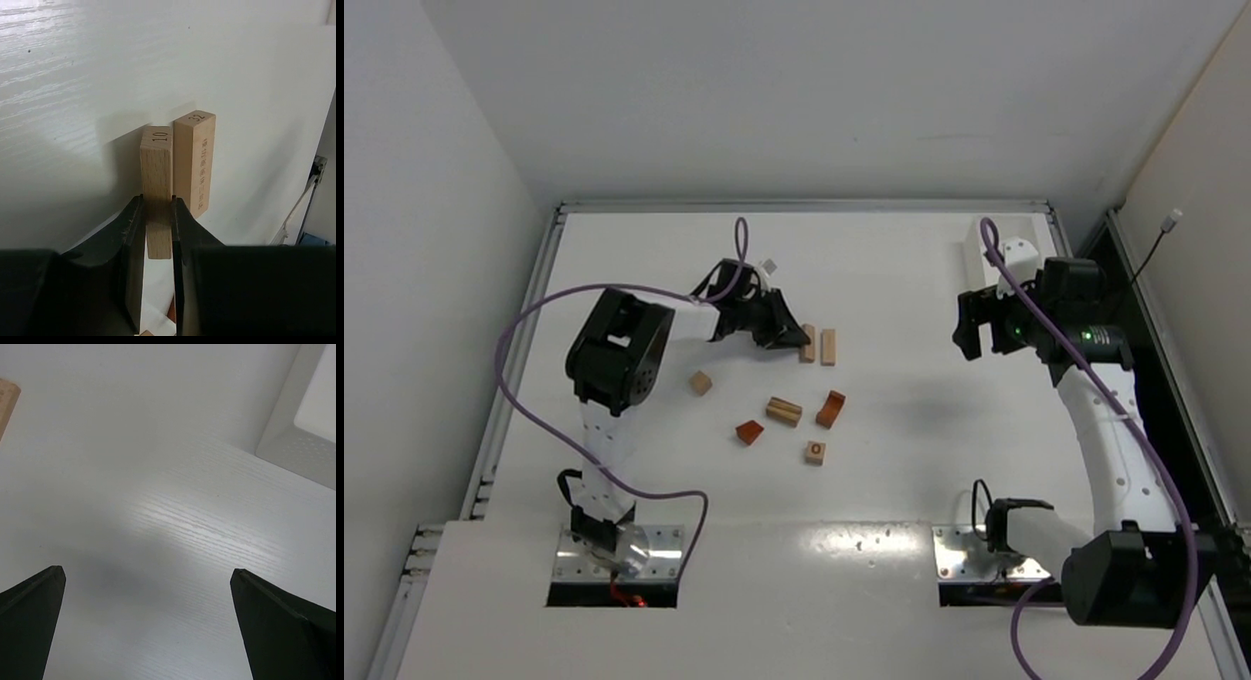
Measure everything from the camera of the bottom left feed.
the white tray at (x=330, y=462) left-right offset: right: 174 millimeters
